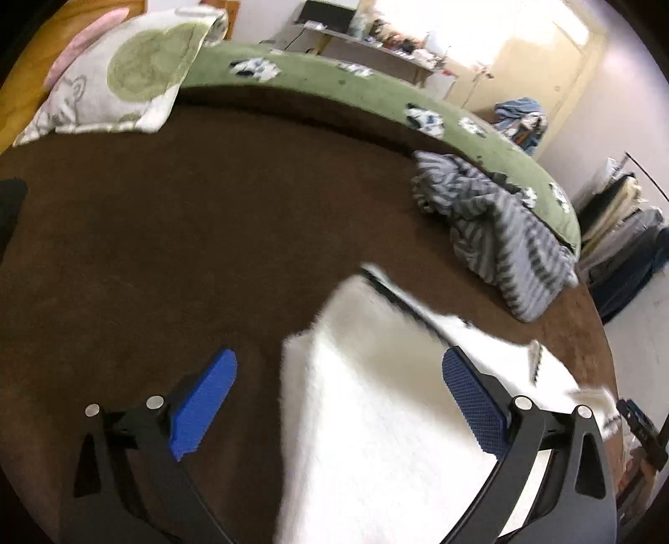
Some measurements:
[INFO] pixel (142,365) distance from viewpoint: 15.4cm
[INFO] shallower of pixel (288,334) and pixel (305,125): pixel (288,334)
[INFO] closest to lens, pixel (377,87) or pixel (183,238): pixel (183,238)
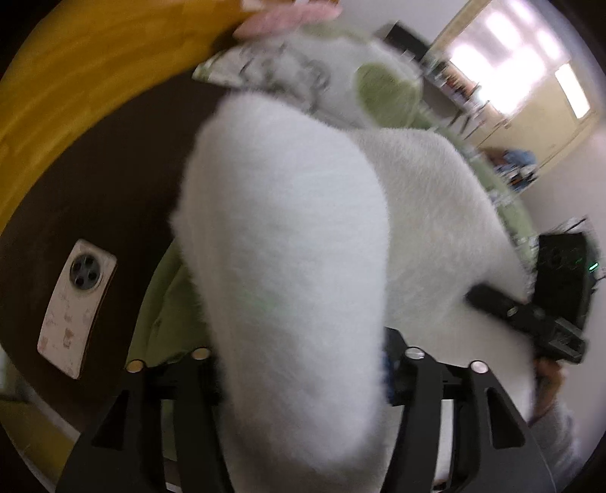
[INFO] pixel (417,115) distance from viewpoint: 66.2cm
[INFO] shallower of pixel (478,170) and pixel (450,387): pixel (450,387)
[INFO] closest to lens, pixel (167,87) or pixel (459,288): pixel (459,288)
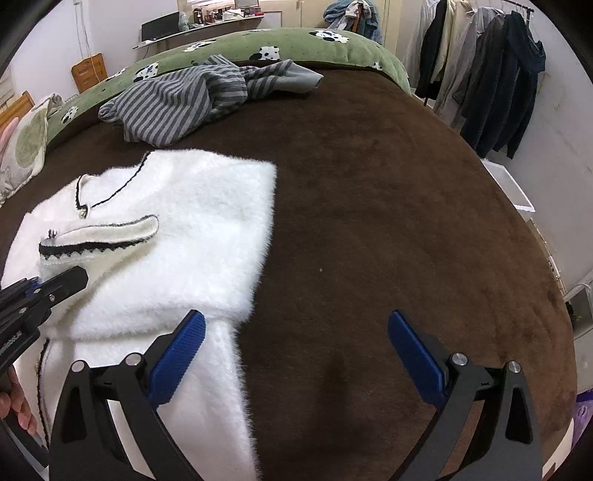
[INFO] pixel (341,292) distance from viewpoint: 16.7cm
[INFO] shallower of pixel (162,328) and pixel (168,384): pixel (168,384)
[INFO] closest to lens, pixel (253,336) or pixel (239,167): pixel (253,336)
